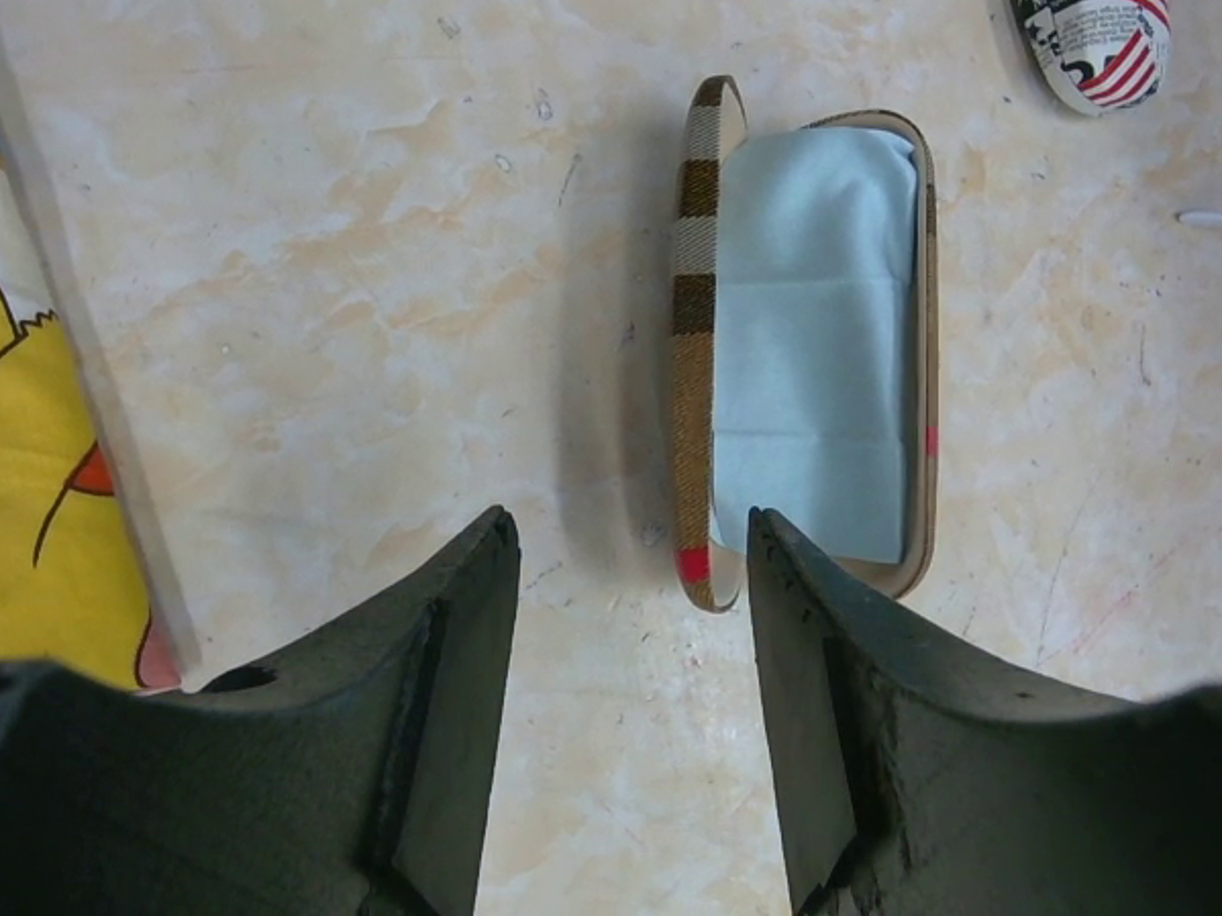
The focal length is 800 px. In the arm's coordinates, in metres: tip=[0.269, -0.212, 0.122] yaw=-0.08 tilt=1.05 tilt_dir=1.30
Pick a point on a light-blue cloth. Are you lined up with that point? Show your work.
Light-blue cloth: pixel (815, 396)
Where the gripper would land if it went straight down: (530, 535)
Offset right in the picture ≈ 0.088 m
Offset up in the picture ≈ 0.044 m
Picture right, in the arm's axes = (cos(yaw), sin(yaw)) = (cos(-0.08), sin(-0.08)) = (0.997, -0.080)
Picture up, in the arm's axes = (-sin(yaw), cos(yaw)) = (0.080, 0.997)
Move = offset right · picture right + offset up · picture up = 0.088 · (0.997, -0.080) + 0.044 · (0.080, 0.997) = (0.091, 0.037) m
Goal = tip + move = (0.269, -0.212) + (0.091, 0.037) = (0.360, -0.175) m
Length of the move = √(0.091² + 0.037²) = 0.098 m
Lined up (within 0.02 m)? 0.098 ≥ 0.02, so no
